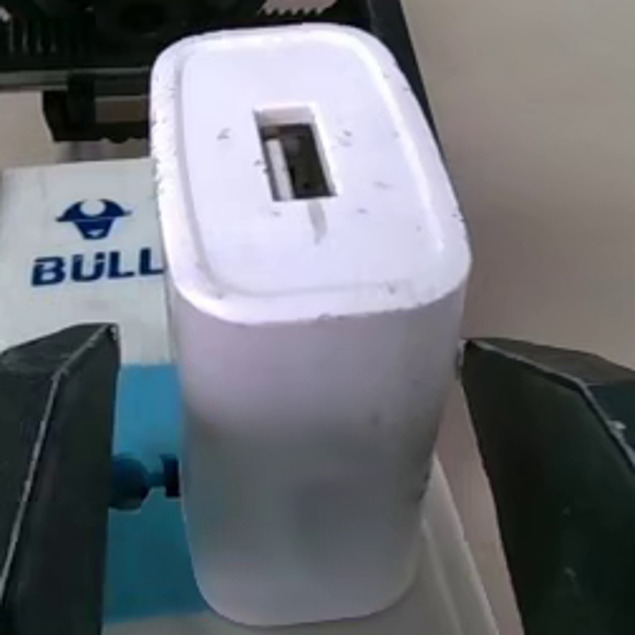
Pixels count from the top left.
Q: Quick check: the white charger wider than 0.06 meters?
A: nope
Q: What is the length of the white charger at its widest or tallest, whichever is longer (metres)?
A: 0.063
Q: depth from camera for the white charger
Answer in metres.
A: 0.082
